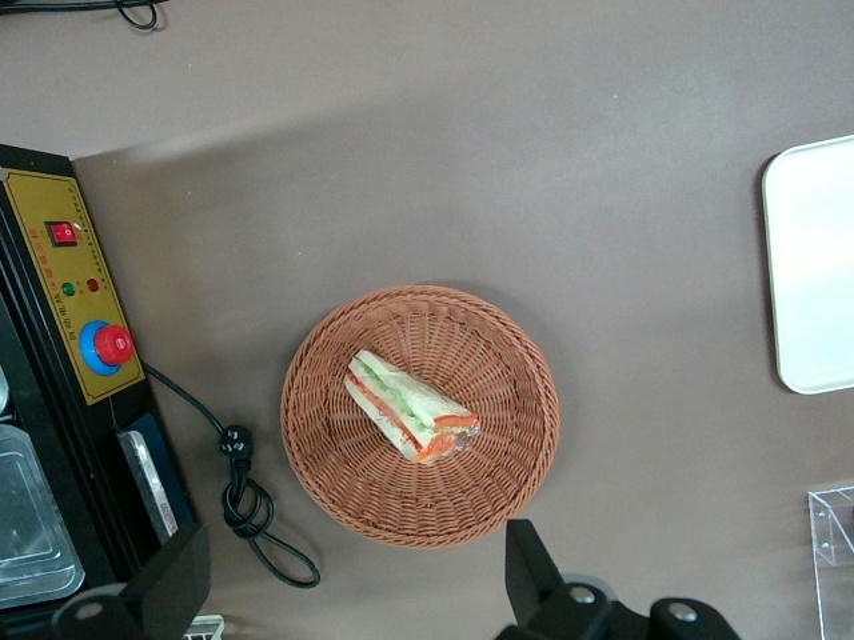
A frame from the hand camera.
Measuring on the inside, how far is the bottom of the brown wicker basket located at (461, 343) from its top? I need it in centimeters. 4.2
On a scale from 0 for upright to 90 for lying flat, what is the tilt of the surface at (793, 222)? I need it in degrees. 89
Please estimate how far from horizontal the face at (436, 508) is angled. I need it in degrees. 43
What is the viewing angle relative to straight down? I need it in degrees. 9
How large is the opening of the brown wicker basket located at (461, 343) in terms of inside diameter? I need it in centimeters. 26.7
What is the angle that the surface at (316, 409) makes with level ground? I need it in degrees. 49
